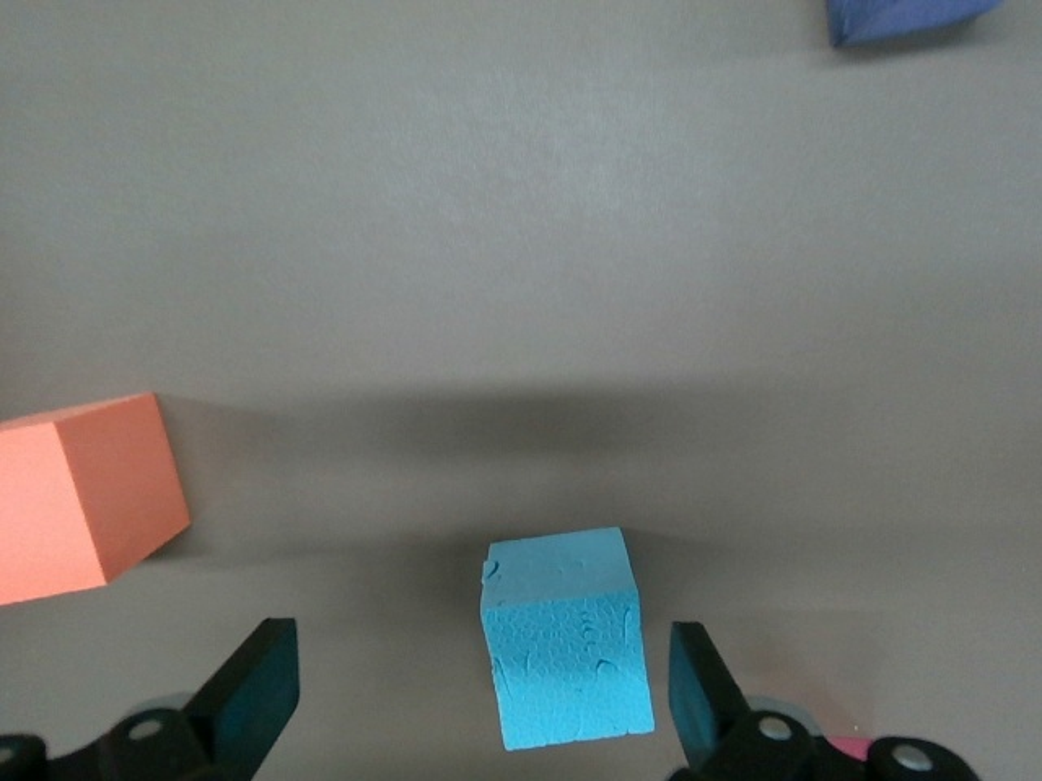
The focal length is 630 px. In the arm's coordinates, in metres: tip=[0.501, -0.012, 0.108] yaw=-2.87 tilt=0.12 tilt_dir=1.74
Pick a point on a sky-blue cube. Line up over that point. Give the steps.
Sky-blue cube: at (559, 593)
Where the gripper would land: (505, 483)
Error right in the picture ≈ 0.021 m
Error up in the picture ≈ -0.024 m
Picture right, in the arm's axes = (cos(yaw), sin(yaw)) = (cos(-2.87), sin(-2.87)) = (-0.963, -0.268)
Picture up, in the arm's axes = (-sin(yaw), cos(yaw)) = (0.268, -0.963)
Move = error right × picture right + error up × picture up = 0.021 × (-0.963, -0.268) + (-0.024) × (0.268, -0.963) = (-0.027, 0.017) m
Goal = tip + move = (0.501, -0.012) + (-0.027, 0.017) = (0.474, 0.005) m
Distance to move = √((-0.027)² + 0.017²) = 0.032 m
Lined up already (within 0.02 m)? 0.032 ≥ 0.02, so no
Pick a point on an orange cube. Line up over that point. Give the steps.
Orange cube: at (91, 497)
Where the gripper would land: (505, 483)
Error right in the picture ≈ -0.147 m
Error up in the picture ≈ 0.015 m, ignoring height (the point only appears below the landing spot because of the viewpoint)
Picture right, in the arm's axes = (cos(yaw), sin(yaw)) = (cos(-2.87), sin(-2.87)) = (-0.963, -0.268)
Picture up, in the arm's axes = (-sin(yaw), cos(yaw)) = (0.268, -0.963)
Move = error right × picture right + error up × picture up = -0.147 × (-0.963, -0.268) + 0.015 × (0.268, -0.963) = (0.146, 0.025) m
Goal = tip + move = (0.501, -0.012) + (0.146, 0.025) = (0.647, 0.013) m
Distance to move = √(0.146² + 0.025²) = 0.148 m
Lined up already (within 0.02 m)? 0.148 ≥ 0.02, so no
